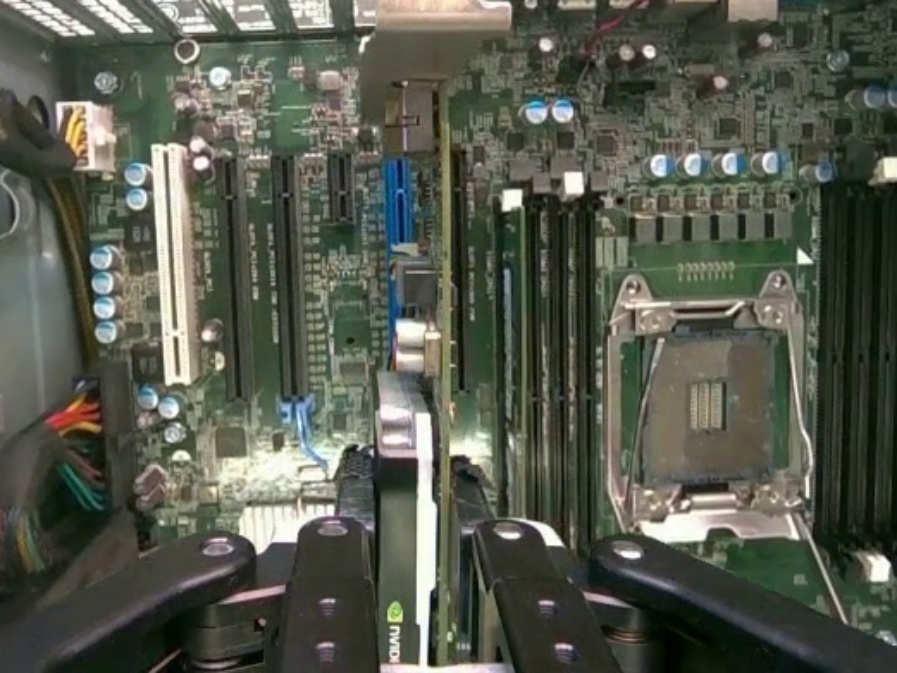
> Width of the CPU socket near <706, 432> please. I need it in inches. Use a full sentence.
The span of the CPU socket near <706, 432> from edge to edge is 2.9 in.
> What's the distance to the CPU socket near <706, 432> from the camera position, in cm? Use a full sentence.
The CPU socket near <706, 432> appears at a camera distance of 25.8 cm.
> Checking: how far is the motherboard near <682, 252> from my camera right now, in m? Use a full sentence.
Seen from the camera, the motherboard near <682, 252> lies at a depth of 0.254 m.
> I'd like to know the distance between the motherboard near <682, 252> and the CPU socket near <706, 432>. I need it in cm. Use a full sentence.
The segment joining the motherboard near <682, 252> and the CPU socket near <706, 432> has a length of 7.0 cm.
